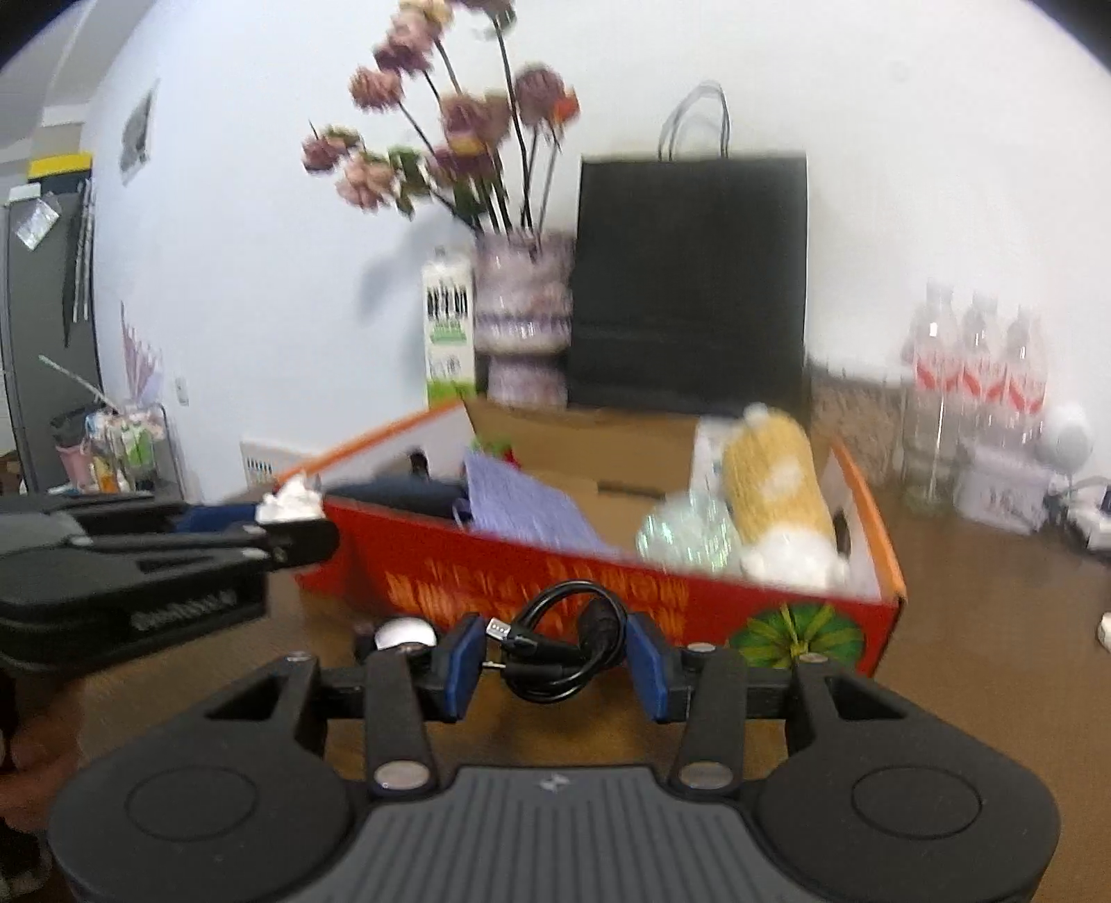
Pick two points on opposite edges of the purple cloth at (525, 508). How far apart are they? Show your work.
Real span: about 9.7 cm
Endpoints: (468, 487), (599, 537)
Span in the image = sqrt((599 - 468)^2 + (537 - 487)^2) = 140 px
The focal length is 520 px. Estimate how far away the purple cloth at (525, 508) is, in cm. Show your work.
Distance from the camera = focal length * real span / span in the image = 520 * 9.7 / 140 = 36.0 cm
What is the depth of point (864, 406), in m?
0.44
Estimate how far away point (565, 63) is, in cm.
51.9
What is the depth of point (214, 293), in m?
1.05
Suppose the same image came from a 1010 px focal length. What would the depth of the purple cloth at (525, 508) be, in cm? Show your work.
Distance from the camera = focal length * real span / span in the image = 1010 * 9.7 / 140 = 70.0 cm
